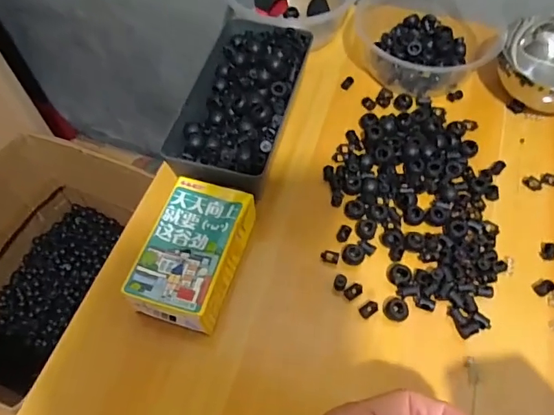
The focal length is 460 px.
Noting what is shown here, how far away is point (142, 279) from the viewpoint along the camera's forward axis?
12.90 inches

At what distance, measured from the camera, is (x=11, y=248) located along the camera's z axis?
846mm

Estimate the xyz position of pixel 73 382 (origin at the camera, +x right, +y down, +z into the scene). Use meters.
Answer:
(-0.144, 0.124, 0.326)

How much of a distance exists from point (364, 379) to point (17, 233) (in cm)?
74.5

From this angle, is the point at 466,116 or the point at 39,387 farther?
the point at 466,116

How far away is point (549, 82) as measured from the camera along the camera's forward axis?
18.35 inches

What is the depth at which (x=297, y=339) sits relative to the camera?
0.346 meters

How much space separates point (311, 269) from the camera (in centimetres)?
37.8

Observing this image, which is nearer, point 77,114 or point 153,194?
point 153,194

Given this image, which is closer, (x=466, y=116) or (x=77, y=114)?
(x=466, y=116)

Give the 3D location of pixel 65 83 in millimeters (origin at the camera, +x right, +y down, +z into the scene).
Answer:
(-441, -259, 961)

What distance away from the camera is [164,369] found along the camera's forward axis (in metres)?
0.335

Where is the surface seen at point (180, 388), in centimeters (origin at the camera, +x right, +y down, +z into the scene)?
(-6.9, 12.9, 32.9)

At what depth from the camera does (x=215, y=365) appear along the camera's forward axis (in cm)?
33.6

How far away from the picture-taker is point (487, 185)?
0.409 meters

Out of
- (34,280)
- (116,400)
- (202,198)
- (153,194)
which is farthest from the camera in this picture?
(34,280)

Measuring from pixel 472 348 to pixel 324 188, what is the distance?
0.175m

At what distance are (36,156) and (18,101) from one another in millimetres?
132

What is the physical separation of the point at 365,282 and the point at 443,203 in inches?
3.95

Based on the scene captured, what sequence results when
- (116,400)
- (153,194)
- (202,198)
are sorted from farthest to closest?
(153,194), (202,198), (116,400)

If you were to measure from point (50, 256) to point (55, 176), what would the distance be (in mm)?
152

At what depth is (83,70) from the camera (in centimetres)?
89.9

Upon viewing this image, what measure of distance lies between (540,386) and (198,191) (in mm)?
289
